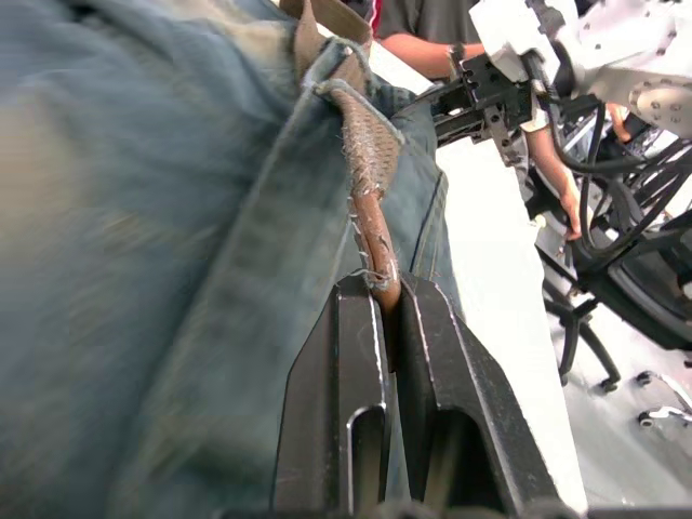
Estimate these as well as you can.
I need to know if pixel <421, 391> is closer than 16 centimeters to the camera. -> Yes.
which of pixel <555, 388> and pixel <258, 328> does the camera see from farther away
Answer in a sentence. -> Pixel <555, 388> sits farther back.
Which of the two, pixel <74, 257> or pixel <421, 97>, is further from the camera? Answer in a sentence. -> Pixel <421, 97> is more distant.
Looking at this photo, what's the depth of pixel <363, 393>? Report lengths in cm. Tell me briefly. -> Approximately 6.1 centimeters.
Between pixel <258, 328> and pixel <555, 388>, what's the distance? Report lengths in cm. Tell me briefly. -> About 19.3 centimeters apart.
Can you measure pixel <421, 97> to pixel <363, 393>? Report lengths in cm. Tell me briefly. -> Just about 27.5 centimeters.
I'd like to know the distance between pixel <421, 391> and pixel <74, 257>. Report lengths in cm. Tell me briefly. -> roughly 12.2 centimeters
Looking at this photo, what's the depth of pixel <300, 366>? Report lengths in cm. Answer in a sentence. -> Its depth is about 6.7 centimeters.
